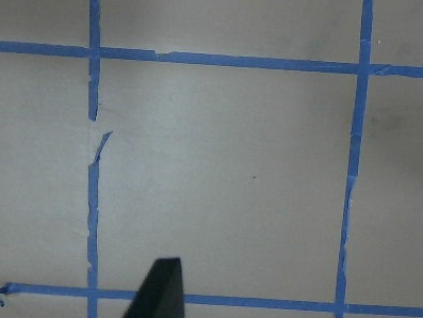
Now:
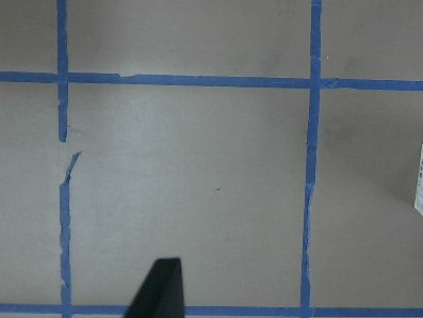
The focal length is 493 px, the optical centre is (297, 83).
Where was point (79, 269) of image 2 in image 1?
[106, 252]
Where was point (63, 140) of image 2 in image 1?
[93, 118]
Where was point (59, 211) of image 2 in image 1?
[87, 192]
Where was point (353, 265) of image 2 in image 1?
[393, 262]
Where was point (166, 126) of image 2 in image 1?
[202, 108]
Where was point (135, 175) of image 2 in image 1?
[168, 158]
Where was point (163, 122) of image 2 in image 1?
[199, 103]
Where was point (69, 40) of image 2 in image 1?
[102, 12]
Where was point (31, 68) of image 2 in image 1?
[61, 41]
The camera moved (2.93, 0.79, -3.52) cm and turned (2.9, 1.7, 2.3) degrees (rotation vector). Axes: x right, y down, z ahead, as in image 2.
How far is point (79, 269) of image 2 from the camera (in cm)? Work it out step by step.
Same point in image 1: (106, 252)
Lens distortion: small
Without the rotation = (106, 252) rotated by (-2.9, -1.7, -2.3) degrees = (93, 291)
Shift in y = 291 - 269 = 22 px
Pixels from centre = 291 - 83 = 208 px
Depth = (focal length * move down - pixels from centre * move ahead) / shift = (493 * 0.79 - 208 * (-3.52)) / 22 = (389.47 - (-732.16)) / 22 = 1121.63 / 22 = 51.0 cm
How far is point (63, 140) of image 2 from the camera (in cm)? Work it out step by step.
Same point in image 1: (93, 118)
Lens distortion: small
Without the rotation = (93, 118) rotated by (-2.9, -1.7, -2.3) degrees = (77, 152)
Shift in x = 77 - 63 = 14 px
Pixels from centre = 77 - 297 = -220 px
Depth = (focal length * move right - pixels from centre * move ahead) / shift = (493 * 2.93 - (-220) * (-3.52)) / 14 = (1444.49 - 774.4) / 14 = 670.09 / 14 = 47.9 cm
